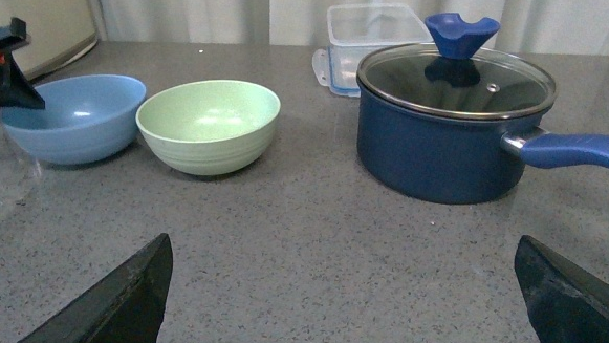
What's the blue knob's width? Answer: 4.6 centimetres
